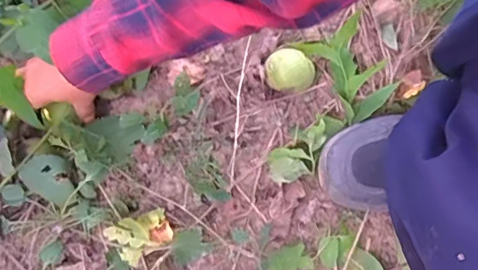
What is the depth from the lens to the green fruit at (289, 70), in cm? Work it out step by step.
Edges: (264, 70), (315, 70)
True span across the line of sight ≈ 5.5 cm
Span in pixels = 315 − 264 = 51 px
Focal length ≈ 460 px
Depth = focal length × true span ÷ span in pixels = 460 × 5.5 ÷ 51 = 49.6 cm
